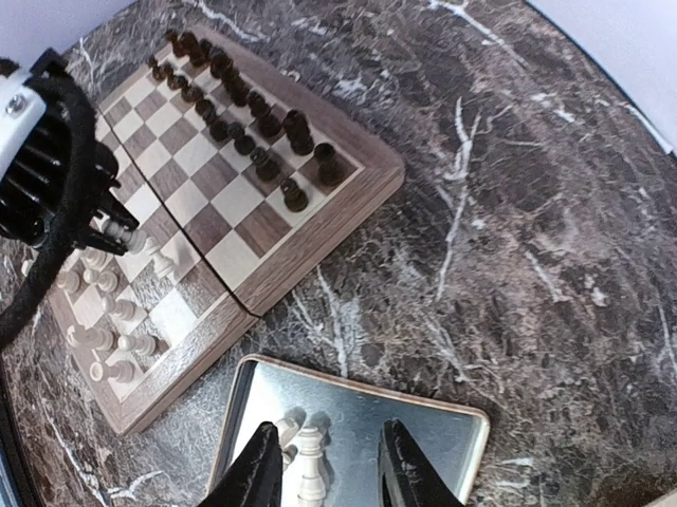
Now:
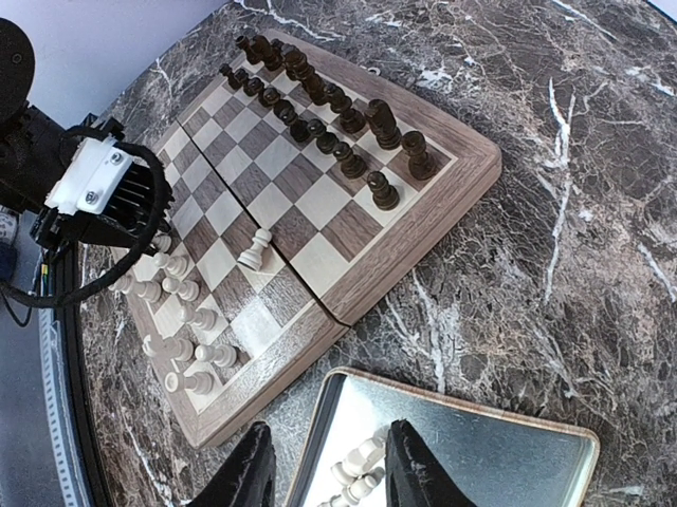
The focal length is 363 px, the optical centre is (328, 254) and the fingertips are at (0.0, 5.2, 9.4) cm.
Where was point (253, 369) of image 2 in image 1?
[171, 357]
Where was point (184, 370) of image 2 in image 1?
[105, 359]
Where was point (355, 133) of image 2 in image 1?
[272, 137]
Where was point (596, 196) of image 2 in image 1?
[489, 208]
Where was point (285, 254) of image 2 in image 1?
[200, 249]
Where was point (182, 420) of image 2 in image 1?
[105, 409]
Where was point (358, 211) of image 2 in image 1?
[269, 212]
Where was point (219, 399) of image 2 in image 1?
[140, 387]
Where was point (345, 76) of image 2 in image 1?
[266, 80]
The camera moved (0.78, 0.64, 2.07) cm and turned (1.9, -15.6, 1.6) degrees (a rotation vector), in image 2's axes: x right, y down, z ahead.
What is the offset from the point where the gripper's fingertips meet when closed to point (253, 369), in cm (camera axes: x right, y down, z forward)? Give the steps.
In image 1: (171, 357)
Lens distortion: too large to triangulate
Depth ~ 22.0 cm
Right of the camera ~ -4.8 cm
Down from the camera ~ 7.3 cm
From the fingertips = (right, down, depth) - fingertips = (-4.8, 7.3, 22.0) - (0.0, 5.2, 9.4) = (-4.8, 2.1, 12.6) cm
Between the fingers? no
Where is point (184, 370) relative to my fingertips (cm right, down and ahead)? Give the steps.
In image 1: (105, 359)
Lens distortion: too large to triangulate
Depth ~ 24.4 cm
Right of the camera ~ -10.6 cm
Down from the camera ~ 8.5 cm
From the fingertips = (right, down, depth) - fingertips = (-10.6, 8.5, 24.4) - (0.0, 5.2, 9.4) = (-10.6, 3.3, 15.0) cm
Between the fingers? no
